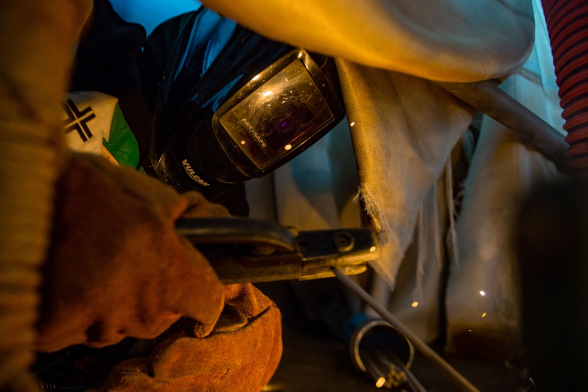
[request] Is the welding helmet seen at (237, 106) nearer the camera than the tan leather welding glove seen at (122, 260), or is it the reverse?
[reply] the tan leather welding glove
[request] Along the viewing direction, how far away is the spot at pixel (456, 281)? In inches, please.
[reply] roughly 25.9 in
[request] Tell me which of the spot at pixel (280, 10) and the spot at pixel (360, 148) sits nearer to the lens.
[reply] the spot at pixel (280, 10)
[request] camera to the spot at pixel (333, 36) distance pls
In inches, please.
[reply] roughly 14.8 in
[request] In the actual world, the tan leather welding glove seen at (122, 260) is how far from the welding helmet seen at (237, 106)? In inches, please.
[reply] roughly 11.2 in
